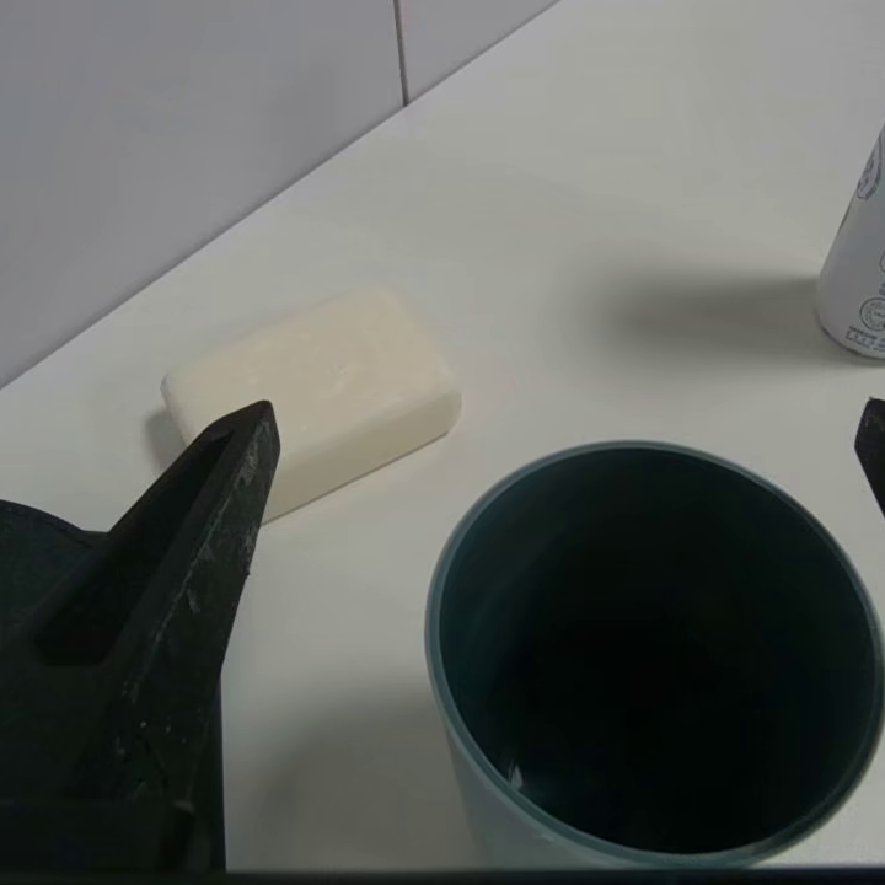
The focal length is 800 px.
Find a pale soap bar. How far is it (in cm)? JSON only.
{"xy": [349, 370], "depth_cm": 26.7}
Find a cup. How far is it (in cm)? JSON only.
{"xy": [655, 641], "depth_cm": 17.1}
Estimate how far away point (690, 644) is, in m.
0.164
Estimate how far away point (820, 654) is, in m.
0.134
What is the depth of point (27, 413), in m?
0.293
